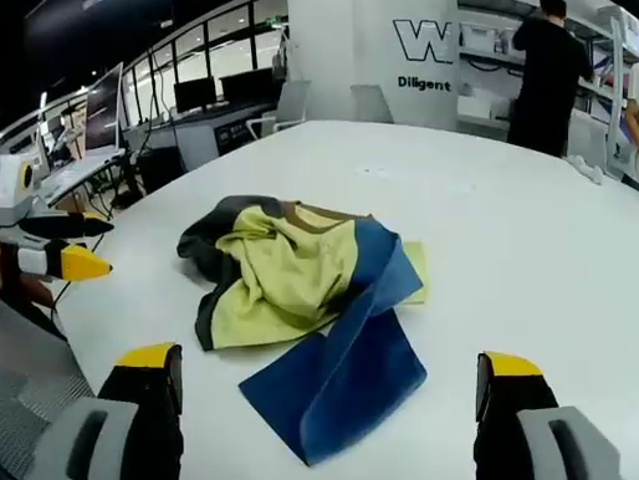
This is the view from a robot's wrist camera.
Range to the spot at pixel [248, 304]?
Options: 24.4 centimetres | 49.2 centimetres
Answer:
24.4 centimetres
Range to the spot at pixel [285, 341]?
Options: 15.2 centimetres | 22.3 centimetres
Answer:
22.3 centimetres
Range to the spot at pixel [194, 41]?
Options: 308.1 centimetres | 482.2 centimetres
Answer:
308.1 centimetres
